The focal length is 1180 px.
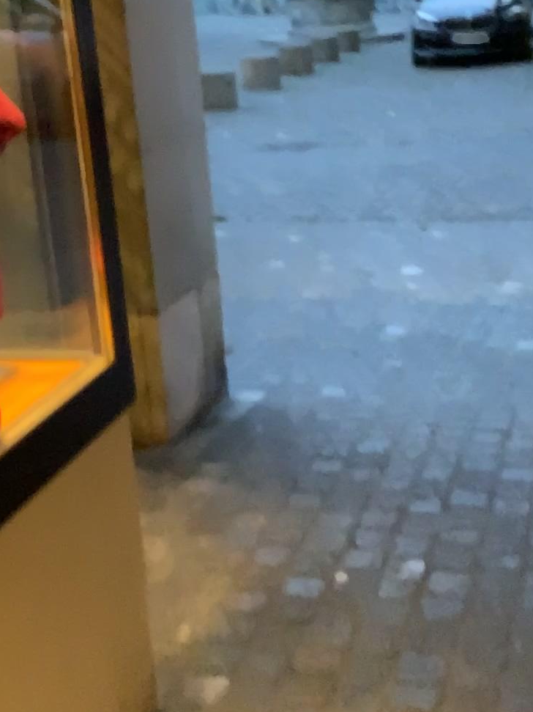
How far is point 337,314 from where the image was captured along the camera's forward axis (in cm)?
458

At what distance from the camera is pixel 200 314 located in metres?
3.59

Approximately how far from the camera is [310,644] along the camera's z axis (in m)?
2.35

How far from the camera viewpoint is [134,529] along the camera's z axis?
6.90 ft

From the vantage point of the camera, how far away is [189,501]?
304cm

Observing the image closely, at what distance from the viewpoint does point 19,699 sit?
5.67 feet

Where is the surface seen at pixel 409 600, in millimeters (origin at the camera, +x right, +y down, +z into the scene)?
(299, 510, 2476)

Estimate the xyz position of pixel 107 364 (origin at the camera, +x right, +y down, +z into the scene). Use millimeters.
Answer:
(-266, 13, 1994)

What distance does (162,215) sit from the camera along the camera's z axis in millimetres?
3644

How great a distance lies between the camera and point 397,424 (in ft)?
11.3

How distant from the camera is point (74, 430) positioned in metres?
1.89
